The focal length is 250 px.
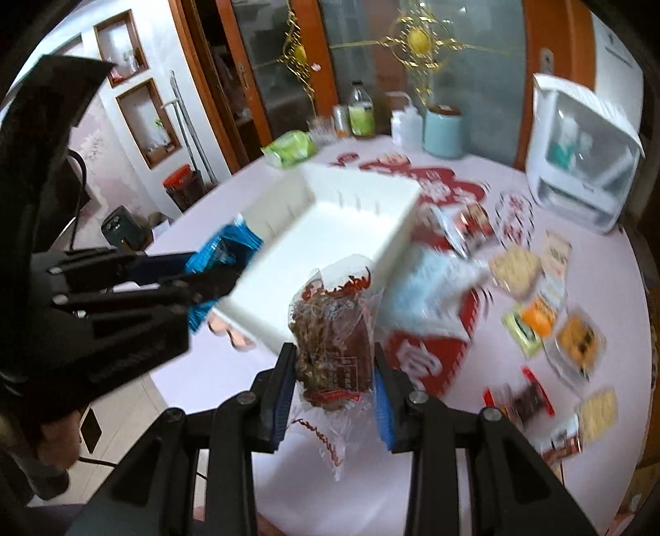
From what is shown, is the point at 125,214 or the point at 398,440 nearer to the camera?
the point at 398,440

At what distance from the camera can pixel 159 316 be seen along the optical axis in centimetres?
7.8

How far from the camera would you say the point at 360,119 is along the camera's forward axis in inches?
24.62

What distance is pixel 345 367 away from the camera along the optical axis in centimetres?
9.9

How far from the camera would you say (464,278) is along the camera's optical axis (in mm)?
294

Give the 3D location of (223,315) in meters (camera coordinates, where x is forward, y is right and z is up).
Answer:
(0.260, -0.119, -0.036)

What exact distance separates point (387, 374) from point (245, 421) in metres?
0.055

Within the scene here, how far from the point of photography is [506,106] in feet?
1.371

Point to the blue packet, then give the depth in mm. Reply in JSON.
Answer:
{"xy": [225, 252], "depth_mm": 143}

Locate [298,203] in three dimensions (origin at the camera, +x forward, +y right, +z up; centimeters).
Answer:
(47.6, -6.5, 15.7)

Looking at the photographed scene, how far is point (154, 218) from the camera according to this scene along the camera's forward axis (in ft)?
4.531

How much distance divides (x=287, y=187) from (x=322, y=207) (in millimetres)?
82

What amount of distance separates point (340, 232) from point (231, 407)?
38.5cm

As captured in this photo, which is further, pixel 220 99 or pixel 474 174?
pixel 220 99

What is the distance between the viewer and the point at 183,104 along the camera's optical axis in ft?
3.546

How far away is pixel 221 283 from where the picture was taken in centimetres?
13.5

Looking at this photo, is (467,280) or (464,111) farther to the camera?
(464,111)

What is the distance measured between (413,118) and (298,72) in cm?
53.1
